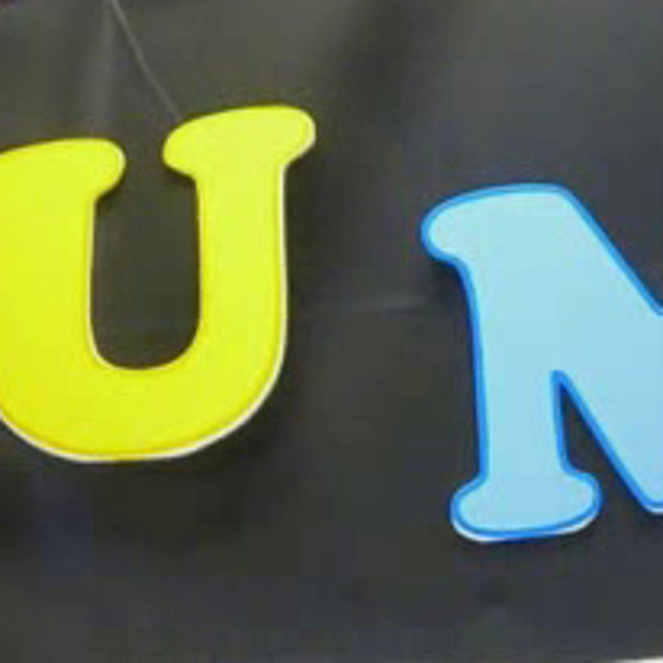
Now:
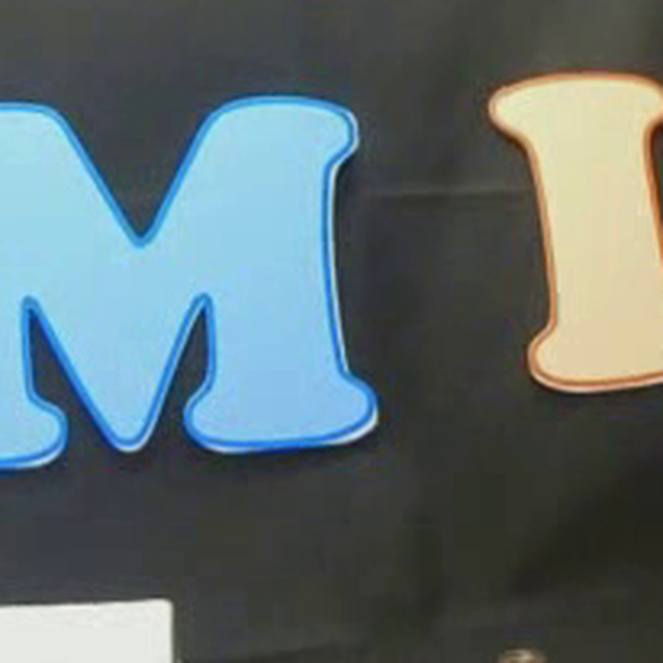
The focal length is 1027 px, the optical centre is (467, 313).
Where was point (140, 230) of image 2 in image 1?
[660, 298]
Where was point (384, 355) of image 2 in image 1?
out of view
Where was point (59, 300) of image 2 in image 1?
[587, 372]
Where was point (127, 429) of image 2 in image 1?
[659, 491]
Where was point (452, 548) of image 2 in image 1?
out of view
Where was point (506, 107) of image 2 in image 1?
out of view
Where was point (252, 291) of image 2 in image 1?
out of view
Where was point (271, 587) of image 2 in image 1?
out of view
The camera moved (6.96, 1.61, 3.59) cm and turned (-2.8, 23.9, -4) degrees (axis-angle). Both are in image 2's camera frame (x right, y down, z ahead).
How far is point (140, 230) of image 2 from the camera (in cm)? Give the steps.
In image 1: (660, 298)
Lens distortion: too large to triangulate
Estimated depth ≈ 73.2 cm
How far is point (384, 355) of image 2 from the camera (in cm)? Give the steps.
In image 1: out of view, so can't triangulate
Estimated depth ≈ 77.7 cm
